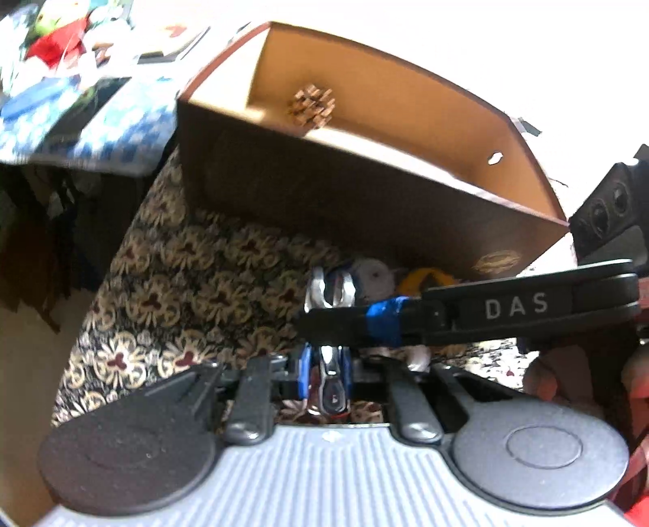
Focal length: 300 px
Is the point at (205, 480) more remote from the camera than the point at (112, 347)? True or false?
False.
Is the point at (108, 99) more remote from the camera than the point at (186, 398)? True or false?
True.
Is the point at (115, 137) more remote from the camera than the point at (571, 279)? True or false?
True.
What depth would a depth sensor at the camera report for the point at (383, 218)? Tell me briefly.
I'd estimate 20.3 cm.
